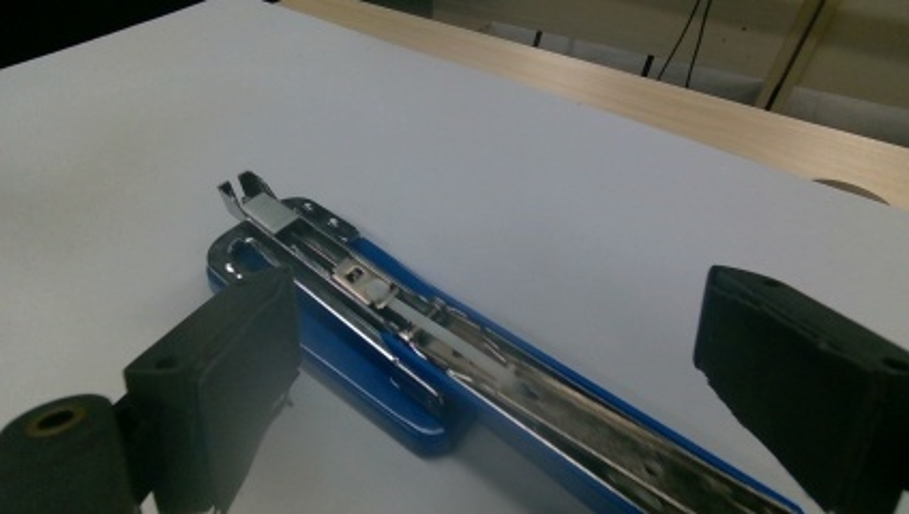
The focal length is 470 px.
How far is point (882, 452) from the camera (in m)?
0.061
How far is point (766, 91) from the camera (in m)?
1.178
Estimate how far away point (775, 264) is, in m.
0.197
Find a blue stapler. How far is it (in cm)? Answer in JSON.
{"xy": [429, 369], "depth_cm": 13.6}
